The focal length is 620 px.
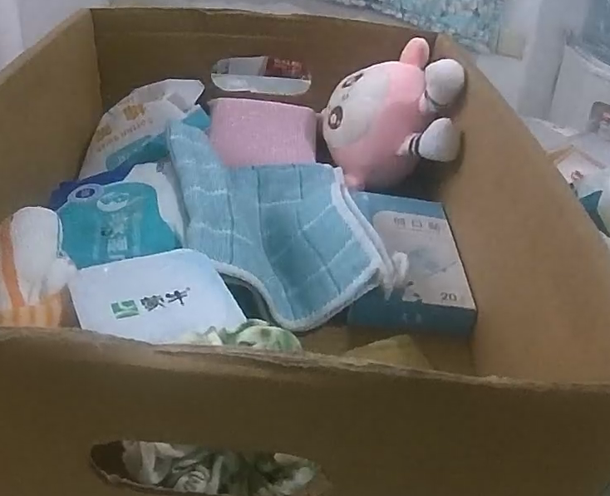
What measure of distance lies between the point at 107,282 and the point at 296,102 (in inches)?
11.75

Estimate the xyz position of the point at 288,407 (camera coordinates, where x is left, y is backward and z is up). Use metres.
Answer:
(0.004, -0.173, -0.045)

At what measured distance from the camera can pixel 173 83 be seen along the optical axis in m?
0.466

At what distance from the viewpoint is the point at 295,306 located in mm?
338

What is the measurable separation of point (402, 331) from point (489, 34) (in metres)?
1.690

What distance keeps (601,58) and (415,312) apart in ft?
5.374

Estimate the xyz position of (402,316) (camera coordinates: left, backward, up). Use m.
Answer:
(-0.053, -0.336, -0.036)

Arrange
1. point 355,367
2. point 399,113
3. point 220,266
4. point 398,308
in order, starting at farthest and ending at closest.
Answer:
point 399,113, point 398,308, point 220,266, point 355,367

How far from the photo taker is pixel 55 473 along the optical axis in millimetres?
195

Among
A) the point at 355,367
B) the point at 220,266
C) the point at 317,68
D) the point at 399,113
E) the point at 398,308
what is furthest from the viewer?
the point at 317,68

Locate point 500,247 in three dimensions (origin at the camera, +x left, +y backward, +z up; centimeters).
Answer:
(-10.5, -32.4, 0.4)

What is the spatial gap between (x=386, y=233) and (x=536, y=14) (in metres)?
1.672

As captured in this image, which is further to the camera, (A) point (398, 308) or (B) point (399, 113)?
(B) point (399, 113)

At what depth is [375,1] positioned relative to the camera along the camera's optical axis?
178.5 centimetres

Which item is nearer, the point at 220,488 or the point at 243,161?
the point at 220,488

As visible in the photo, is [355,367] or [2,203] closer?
[355,367]

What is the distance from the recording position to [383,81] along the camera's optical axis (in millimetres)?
444

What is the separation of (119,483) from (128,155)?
0.848ft

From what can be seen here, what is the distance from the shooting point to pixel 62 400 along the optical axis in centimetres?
17.2

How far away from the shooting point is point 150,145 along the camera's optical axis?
1.315 ft

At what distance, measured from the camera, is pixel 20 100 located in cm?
33.1

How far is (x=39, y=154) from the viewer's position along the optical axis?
0.359m

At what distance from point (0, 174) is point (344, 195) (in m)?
0.195
